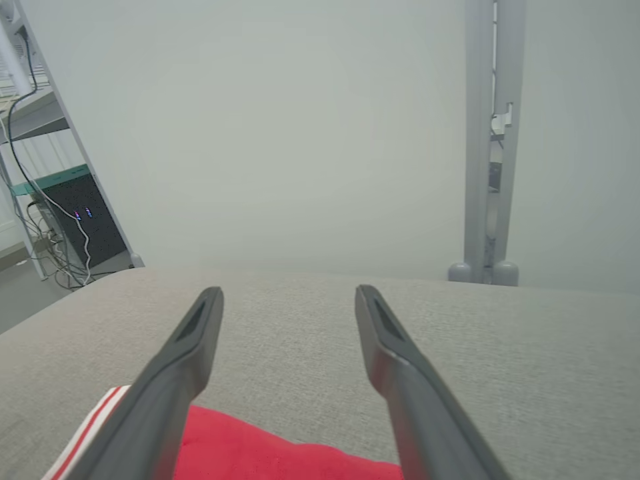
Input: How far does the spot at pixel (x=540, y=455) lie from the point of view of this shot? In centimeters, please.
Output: 17.7 cm
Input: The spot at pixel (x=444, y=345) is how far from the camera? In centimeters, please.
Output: 26.5 cm
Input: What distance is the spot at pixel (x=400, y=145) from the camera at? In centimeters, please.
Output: 59.8 cm
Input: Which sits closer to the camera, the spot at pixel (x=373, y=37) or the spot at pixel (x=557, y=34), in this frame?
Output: the spot at pixel (x=557, y=34)
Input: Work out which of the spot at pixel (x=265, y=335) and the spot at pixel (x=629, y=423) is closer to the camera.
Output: the spot at pixel (x=629, y=423)
